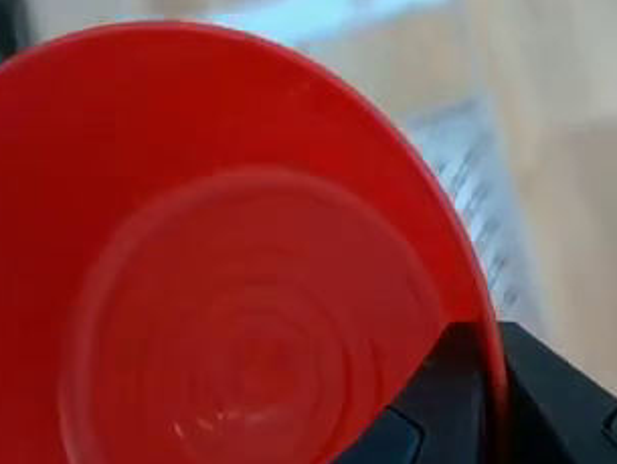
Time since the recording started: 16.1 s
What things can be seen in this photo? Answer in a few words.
A red bowl, dark gripper fingers, a blurry silvery slotted object, a light tan surface
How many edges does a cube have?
A cube has 12 edges.
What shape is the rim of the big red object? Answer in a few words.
Round, like a circle
distance the spot at (510, 128) and the bowl near (148, 280)
No need to be exact. Tell me briefly.
Somewhere around 193 mm.
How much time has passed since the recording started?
16.1 seconds have passed since the recording started.
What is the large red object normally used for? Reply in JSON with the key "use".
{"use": "holding food or other small items"}
